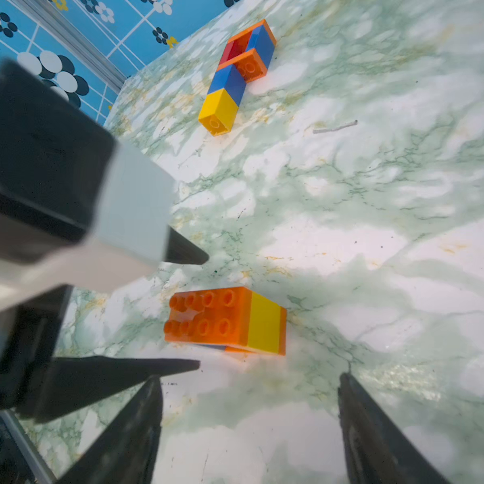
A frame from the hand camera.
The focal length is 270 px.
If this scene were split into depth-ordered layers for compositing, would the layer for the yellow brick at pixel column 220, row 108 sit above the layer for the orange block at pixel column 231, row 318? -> no
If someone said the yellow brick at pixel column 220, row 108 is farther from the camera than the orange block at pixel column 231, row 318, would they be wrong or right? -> right
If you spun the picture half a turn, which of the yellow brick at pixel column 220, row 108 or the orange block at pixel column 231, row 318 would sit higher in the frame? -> the orange block
